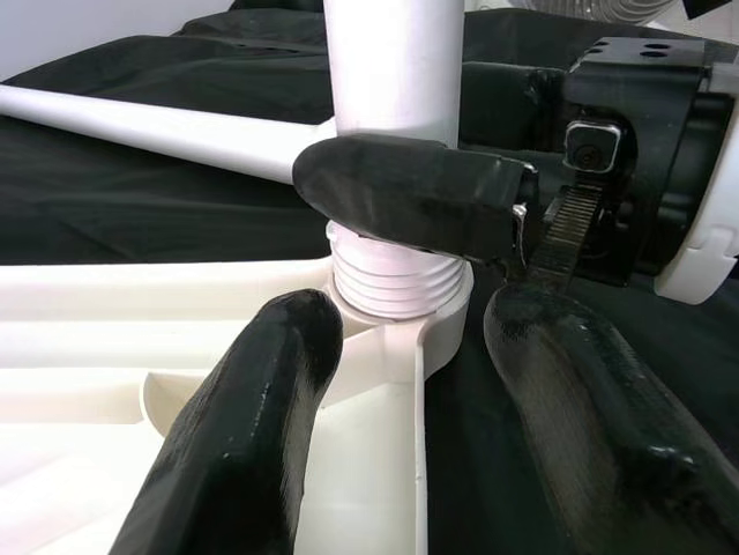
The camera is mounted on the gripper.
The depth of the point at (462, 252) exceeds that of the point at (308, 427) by 40 millimetres.
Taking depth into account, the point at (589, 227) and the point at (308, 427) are 81 millimetres apart.
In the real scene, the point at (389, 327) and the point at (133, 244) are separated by 197 millimetres, point to point.
